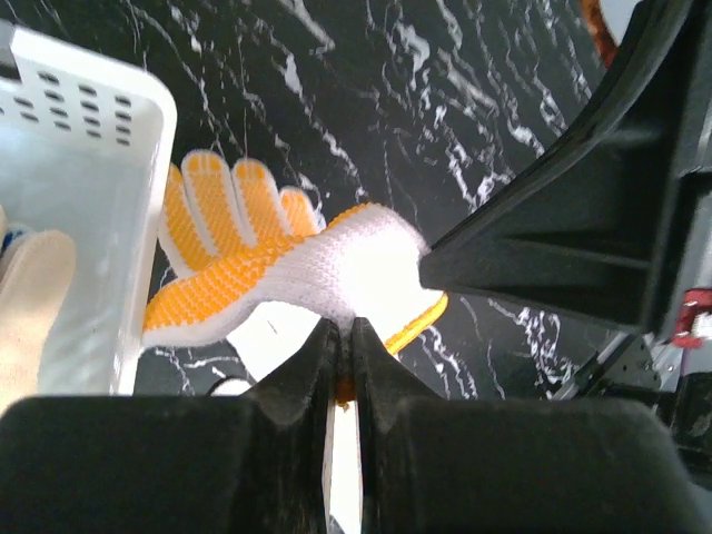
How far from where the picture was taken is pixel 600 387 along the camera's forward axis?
0.435 metres

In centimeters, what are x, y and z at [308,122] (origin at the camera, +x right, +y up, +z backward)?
(-2.9, 11.0, -32.3)

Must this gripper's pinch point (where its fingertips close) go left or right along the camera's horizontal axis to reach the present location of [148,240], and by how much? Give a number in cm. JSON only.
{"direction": "left", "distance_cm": 8.6}

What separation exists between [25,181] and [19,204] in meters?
0.013

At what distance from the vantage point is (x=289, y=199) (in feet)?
0.991

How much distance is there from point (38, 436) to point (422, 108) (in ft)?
1.257

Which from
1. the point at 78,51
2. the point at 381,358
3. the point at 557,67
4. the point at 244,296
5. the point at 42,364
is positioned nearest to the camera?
the point at 381,358

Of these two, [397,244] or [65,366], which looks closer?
[397,244]

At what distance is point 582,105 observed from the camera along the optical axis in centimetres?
47.9

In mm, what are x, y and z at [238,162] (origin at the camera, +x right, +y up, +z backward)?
(-74, 73, -294)

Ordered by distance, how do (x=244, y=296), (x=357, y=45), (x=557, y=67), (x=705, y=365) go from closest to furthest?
(x=244, y=296)
(x=357, y=45)
(x=557, y=67)
(x=705, y=365)

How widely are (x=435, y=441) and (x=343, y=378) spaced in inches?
3.50

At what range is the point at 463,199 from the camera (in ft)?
1.263

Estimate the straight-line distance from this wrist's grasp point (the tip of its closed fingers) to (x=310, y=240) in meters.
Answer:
0.035

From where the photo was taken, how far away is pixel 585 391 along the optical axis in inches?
17.08

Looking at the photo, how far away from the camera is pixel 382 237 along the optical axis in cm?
17.0

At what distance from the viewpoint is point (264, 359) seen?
28.5cm

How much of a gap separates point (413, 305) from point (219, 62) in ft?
0.755

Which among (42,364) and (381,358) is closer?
(381,358)

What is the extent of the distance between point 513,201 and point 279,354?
18.8 centimetres

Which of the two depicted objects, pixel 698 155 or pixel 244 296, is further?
pixel 244 296

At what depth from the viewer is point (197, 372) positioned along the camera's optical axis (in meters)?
0.273

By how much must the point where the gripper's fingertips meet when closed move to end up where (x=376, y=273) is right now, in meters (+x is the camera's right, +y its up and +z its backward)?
(0.012, 0.018, -0.013)

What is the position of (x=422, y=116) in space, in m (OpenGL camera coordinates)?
(0.064, 0.133, -0.372)

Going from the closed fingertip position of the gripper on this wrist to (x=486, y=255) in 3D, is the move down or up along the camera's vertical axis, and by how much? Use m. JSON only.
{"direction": "up", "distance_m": 0.025}

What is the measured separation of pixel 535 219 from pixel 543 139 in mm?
341

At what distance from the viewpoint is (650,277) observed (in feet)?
0.431
